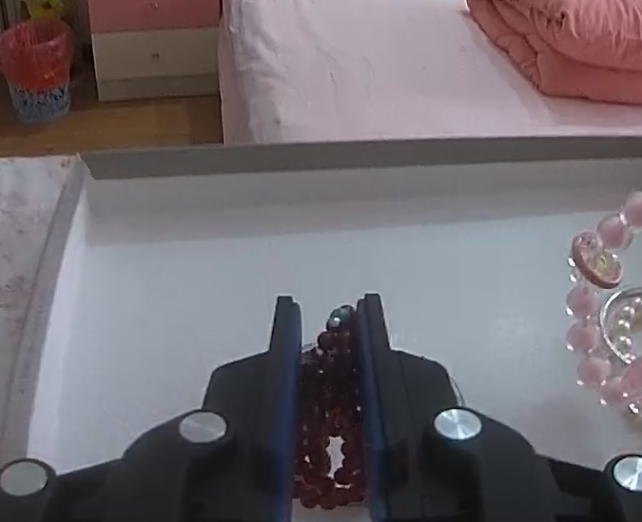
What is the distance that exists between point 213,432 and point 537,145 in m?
0.259

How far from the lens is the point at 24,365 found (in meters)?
0.165

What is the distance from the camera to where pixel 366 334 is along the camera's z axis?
105mm

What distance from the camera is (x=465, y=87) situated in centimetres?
109.6

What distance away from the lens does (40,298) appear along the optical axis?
190mm

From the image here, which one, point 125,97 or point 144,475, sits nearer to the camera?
point 144,475

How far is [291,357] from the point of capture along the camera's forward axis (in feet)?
0.322

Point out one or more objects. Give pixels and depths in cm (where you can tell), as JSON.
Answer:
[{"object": "grey tray", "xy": [331, 161], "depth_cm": 26.9}, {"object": "dark red bead bracelet", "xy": [326, 436]}]

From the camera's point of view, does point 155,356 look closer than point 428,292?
Yes

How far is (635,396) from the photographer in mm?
184

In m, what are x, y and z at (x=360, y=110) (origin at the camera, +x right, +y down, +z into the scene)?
(0.070, -0.263, 1.002)

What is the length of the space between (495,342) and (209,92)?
180.0 centimetres

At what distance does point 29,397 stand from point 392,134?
84.8cm

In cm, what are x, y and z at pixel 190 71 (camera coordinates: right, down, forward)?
(-42.9, -60.8, 180.0)

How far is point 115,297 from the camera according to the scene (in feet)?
0.744

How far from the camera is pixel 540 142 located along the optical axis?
28.6 cm

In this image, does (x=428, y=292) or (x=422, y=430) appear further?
(x=428, y=292)

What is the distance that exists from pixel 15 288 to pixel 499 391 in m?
0.199
